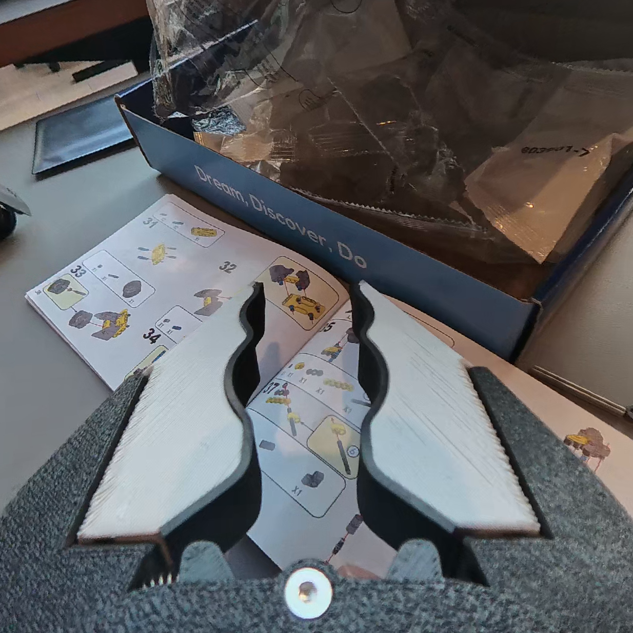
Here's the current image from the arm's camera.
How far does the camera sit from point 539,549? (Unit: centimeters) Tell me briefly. By my estimate, point 539,549 is 6.0 cm from the camera.
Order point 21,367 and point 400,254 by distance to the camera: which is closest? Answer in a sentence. Of point 21,367 and point 400,254, the camera is closer to point 400,254.
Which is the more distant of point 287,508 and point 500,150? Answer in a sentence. Of point 287,508 and point 500,150, the more remote from the camera is point 500,150.
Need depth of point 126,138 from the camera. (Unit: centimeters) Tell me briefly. Looking through the camera, point 126,138 is about 38.3 cm away.
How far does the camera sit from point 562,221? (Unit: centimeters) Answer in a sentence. From where the picture was taken, point 562,221 is about 17.7 cm away.
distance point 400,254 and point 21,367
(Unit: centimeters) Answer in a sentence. In the real scene, point 400,254 and point 21,367 are separated by 23.4 cm, point to point.
